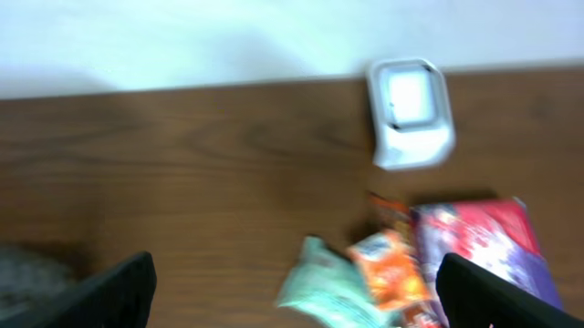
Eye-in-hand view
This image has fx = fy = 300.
**Question:** The gripper tips — how far from the packet at column 380, row 254?
**Answer:** The gap is 9.5 inches.

